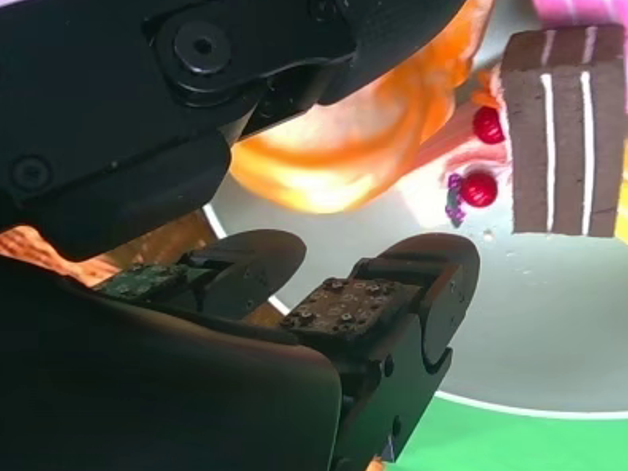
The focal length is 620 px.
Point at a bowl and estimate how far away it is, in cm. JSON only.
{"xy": [577, 331], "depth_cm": 24.4}
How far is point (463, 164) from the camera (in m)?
0.219
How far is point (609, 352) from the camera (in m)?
0.231
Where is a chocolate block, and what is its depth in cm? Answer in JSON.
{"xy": [560, 73], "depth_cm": 16.9}
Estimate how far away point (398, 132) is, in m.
0.170
